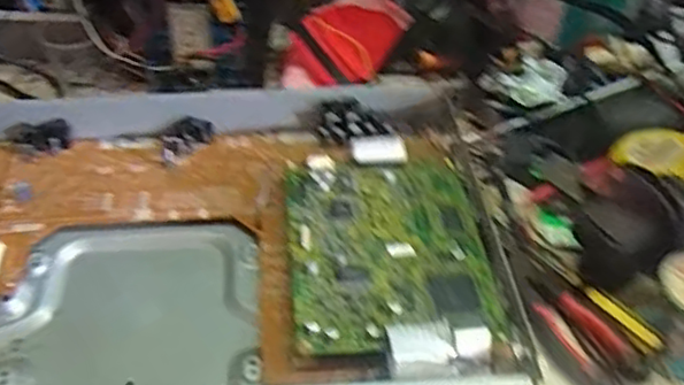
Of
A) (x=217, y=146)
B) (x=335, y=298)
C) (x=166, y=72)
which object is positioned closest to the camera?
(x=335, y=298)

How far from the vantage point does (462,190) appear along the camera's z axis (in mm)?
465

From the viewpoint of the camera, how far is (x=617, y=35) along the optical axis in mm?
722

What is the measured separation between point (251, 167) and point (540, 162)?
0.943 ft

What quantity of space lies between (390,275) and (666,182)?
237 mm

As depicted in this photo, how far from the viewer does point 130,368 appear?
39.7cm

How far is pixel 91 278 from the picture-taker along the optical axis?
17.20 inches

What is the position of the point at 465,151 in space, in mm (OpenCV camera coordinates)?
(111, -39, 685)

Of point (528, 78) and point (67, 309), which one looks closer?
point (67, 309)

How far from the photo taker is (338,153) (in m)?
0.508

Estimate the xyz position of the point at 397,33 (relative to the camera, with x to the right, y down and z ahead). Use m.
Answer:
(0.051, -0.153, 0.702)

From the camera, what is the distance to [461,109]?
731mm

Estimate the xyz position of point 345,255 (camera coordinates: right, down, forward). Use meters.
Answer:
(0.001, 0.036, 0.425)

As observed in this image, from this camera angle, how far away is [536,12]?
710 millimetres

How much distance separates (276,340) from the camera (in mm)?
401

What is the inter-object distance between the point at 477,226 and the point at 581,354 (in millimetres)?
156

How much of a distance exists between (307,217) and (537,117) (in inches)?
12.56

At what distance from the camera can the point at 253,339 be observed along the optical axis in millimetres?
409

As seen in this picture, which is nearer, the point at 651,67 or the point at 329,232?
the point at 329,232

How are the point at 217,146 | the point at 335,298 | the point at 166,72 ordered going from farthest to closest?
the point at 166,72, the point at 217,146, the point at 335,298

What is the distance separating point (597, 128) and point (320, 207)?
333mm

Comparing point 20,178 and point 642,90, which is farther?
point 642,90

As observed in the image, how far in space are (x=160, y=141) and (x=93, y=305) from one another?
13.2cm
